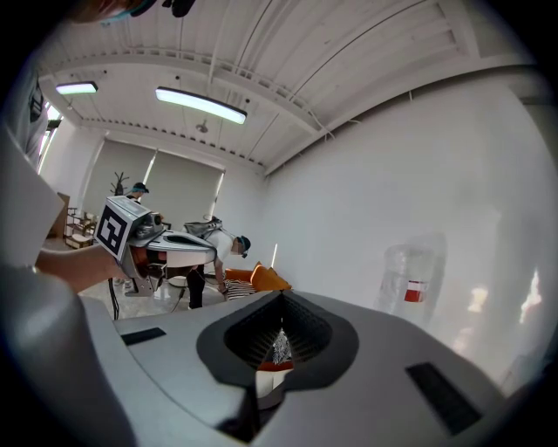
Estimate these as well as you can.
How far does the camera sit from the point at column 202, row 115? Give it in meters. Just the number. 1.552
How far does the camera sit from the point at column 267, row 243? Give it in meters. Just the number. 2.346
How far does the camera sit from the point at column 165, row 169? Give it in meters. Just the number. 2.181
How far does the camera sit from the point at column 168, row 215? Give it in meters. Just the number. 2.261
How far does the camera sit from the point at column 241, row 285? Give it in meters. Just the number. 1.801
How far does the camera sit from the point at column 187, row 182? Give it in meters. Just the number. 2.434
